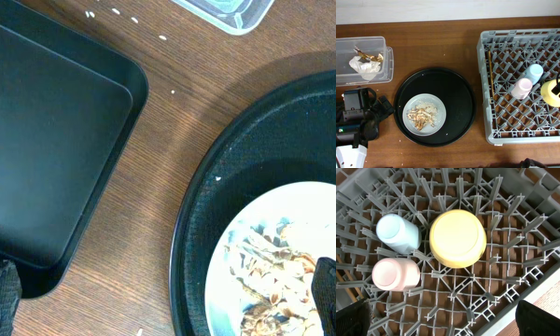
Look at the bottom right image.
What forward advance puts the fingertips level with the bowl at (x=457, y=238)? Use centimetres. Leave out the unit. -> 18.9
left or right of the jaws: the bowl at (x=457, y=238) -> right
